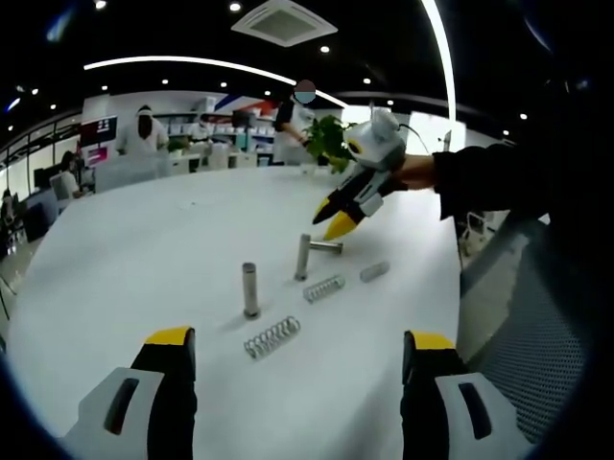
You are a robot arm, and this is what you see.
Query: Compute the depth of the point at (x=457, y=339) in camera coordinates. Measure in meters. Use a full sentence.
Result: Looking through the camera, the point at (x=457, y=339) is about 0.181m away.
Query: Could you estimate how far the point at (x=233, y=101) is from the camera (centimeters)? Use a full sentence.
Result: In this image, the depth of the point at (x=233, y=101) is roughly 381.5cm.
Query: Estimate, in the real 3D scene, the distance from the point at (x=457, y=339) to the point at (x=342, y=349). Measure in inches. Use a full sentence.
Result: The distance separating the point at (x=457, y=339) and the point at (x=342, y=349) is roughly 6.5in.
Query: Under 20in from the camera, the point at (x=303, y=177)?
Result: nope
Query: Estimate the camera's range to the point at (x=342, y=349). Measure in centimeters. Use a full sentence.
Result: The point at (x=342, y=349) lies at roughly 15.9cm from the camera.
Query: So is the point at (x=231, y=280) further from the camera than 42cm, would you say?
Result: nope
